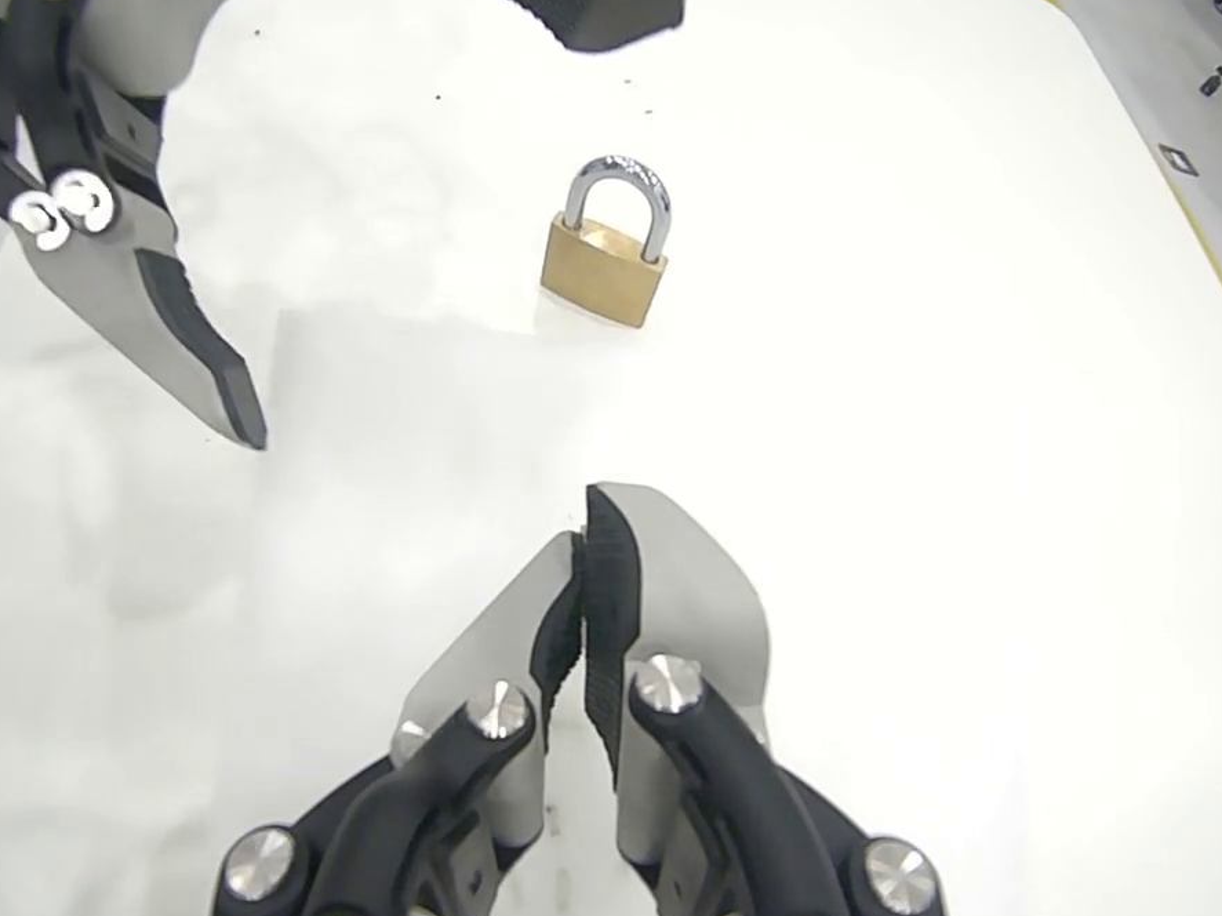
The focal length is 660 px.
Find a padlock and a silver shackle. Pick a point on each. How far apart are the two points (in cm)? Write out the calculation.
Padlock: pixel (593, 265), depth ≈ 24.5 cm
Silver shackle: pixel (600, 168), depth ≈ 21.3 cm
Offset across the image ≈ 1.9 cm
Depth offset = 24.5 - 21.3 = 3.2 cm
Distance = √(offset across the image² + depth offset²) = √(1.9² + 3.2²) = 3.7 cm
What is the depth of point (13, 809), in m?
0.16
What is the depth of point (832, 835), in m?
0.08
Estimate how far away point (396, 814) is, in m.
0.08
